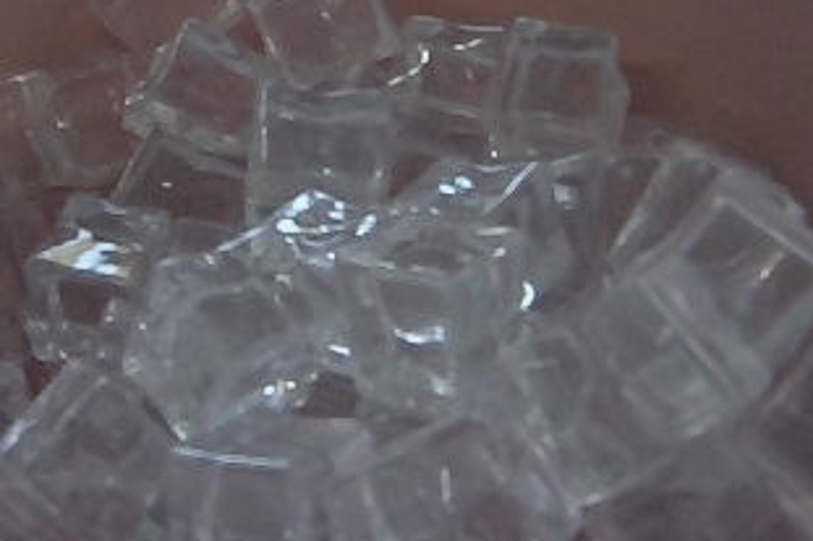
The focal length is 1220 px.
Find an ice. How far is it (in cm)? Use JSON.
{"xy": [325, 22], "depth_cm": 24.7}
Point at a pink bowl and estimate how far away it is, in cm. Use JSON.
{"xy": [777, 35], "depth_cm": 22.3}
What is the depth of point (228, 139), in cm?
23.2
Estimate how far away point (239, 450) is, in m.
0.159
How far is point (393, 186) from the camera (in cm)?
22.8
